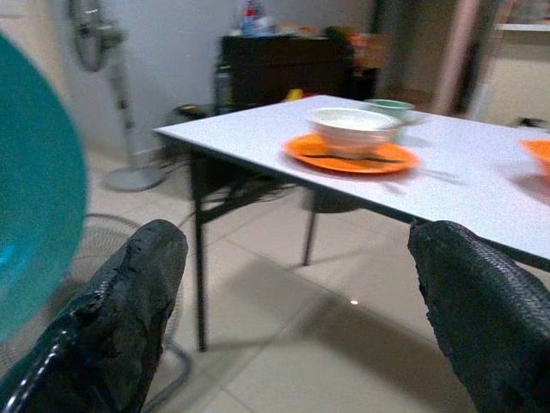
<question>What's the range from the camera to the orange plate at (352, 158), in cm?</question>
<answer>Roughly 56.6 centimeters</answer>
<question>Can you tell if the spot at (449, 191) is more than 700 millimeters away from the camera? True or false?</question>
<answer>False</answer>
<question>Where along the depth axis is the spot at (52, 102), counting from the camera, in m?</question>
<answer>Roughly 0.234 meters</answer>
